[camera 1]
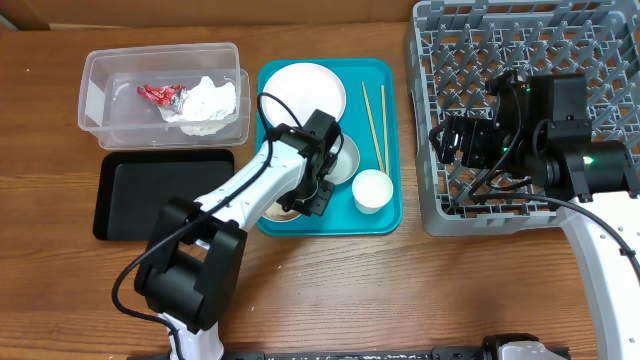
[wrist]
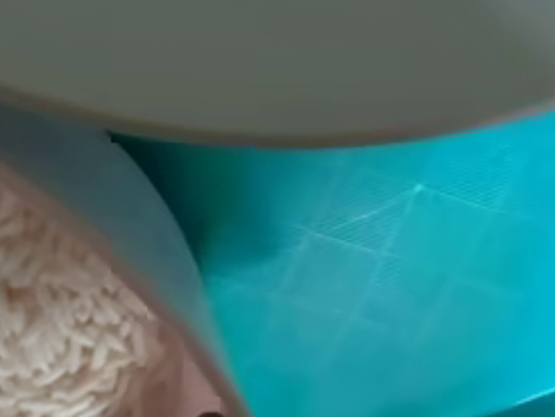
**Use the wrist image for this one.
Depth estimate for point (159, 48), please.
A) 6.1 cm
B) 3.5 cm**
A

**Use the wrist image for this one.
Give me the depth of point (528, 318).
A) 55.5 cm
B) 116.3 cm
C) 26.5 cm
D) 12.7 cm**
D

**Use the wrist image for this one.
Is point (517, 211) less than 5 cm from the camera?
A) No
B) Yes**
A

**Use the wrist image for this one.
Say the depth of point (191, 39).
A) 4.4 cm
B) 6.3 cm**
B

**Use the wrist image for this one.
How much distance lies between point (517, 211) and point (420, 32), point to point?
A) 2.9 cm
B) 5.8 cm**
B

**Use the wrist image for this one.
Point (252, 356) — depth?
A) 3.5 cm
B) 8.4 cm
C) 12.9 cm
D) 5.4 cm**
C

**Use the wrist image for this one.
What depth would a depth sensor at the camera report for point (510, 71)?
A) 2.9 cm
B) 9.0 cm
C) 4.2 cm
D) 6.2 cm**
D

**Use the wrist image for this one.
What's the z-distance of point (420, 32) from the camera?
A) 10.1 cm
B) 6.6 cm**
B

